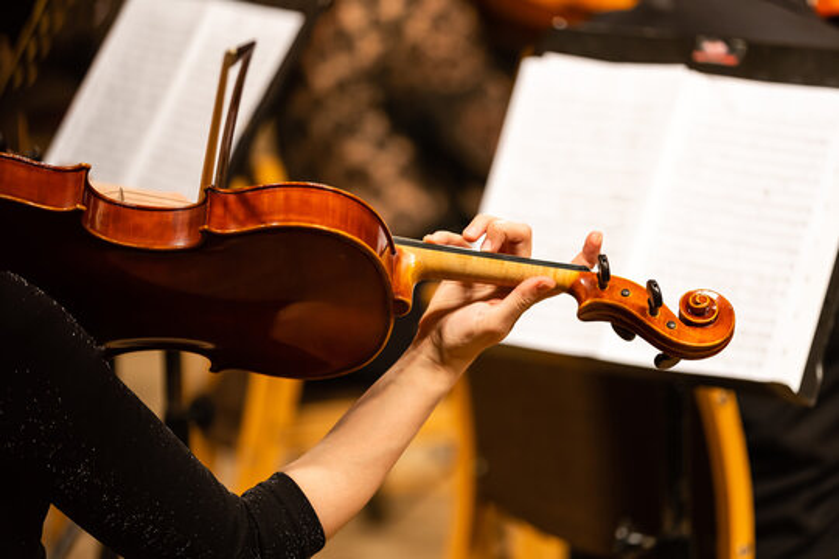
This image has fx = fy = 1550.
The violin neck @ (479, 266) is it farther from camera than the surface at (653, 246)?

no

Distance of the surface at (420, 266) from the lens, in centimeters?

102.5 cm

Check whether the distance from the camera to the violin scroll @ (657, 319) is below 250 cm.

yes

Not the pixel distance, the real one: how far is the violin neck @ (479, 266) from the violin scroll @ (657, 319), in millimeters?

123 mm

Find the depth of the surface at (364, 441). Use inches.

40.5 in

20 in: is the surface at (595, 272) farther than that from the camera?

yes

